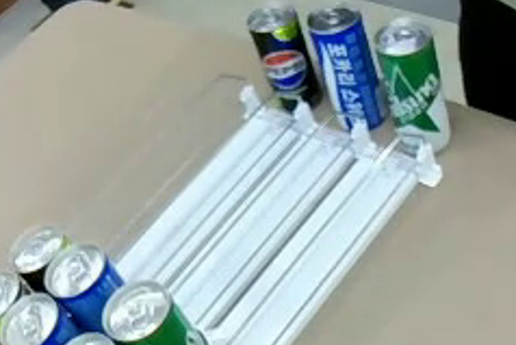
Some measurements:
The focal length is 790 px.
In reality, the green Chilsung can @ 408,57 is 5 cm wide.
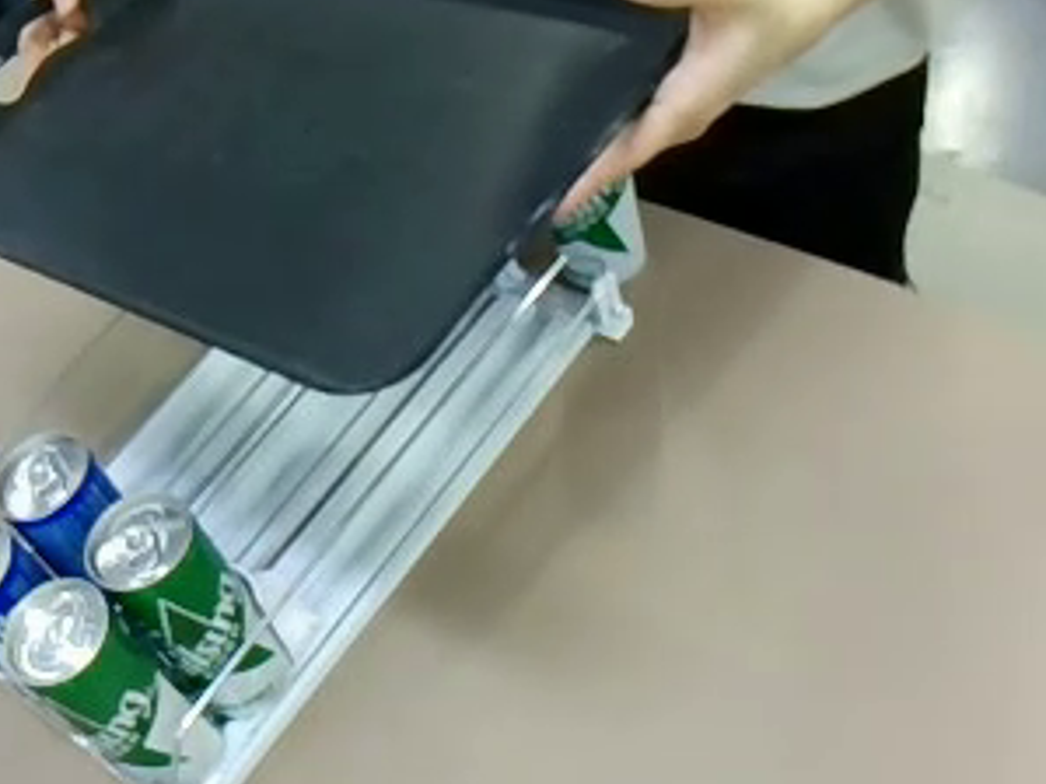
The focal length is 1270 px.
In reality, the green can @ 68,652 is 5 cm wide.
